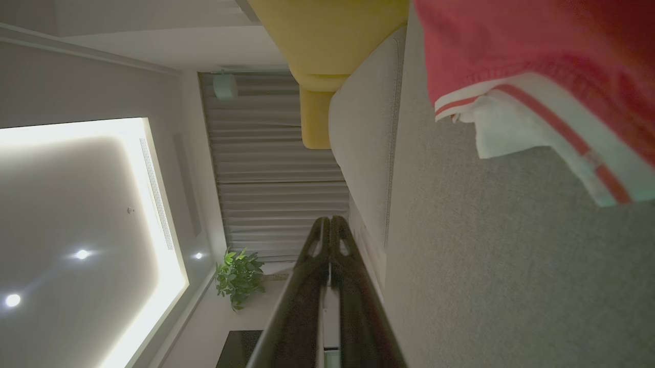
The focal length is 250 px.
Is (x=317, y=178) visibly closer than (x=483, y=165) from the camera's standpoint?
No

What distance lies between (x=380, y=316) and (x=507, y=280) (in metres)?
0.143

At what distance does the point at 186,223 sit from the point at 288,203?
1440mm

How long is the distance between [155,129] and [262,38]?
6.128ft

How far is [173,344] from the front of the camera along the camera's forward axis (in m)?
2.744

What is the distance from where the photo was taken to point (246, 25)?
1.531 meters

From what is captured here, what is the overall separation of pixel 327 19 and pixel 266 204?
346.1 centimetres

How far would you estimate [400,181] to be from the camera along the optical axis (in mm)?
360

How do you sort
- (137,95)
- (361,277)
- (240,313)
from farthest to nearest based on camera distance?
(240,313)
(137,95)
(361,277)

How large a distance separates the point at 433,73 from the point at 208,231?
413.6 centimetres

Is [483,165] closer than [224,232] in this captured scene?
Yes

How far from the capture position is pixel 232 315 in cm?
314.9

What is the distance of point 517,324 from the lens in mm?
154

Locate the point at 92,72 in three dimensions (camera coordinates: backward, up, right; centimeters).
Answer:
(-204.9, 112.2, -200.1)

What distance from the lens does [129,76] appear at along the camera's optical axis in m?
2.438

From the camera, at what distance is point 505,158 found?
160 mm

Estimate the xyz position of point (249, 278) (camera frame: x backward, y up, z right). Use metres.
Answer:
(-3.446, -1.015, -1.065)

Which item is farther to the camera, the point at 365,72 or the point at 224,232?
the point at 224,232

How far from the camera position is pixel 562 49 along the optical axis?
0.089 metres

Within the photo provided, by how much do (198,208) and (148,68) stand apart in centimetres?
184.1

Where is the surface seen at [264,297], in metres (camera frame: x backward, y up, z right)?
(-3.423, -1.265, -0.864)

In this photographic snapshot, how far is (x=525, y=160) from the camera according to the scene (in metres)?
0.145

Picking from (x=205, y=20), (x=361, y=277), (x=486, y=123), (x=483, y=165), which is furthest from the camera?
(x=205, y=20)
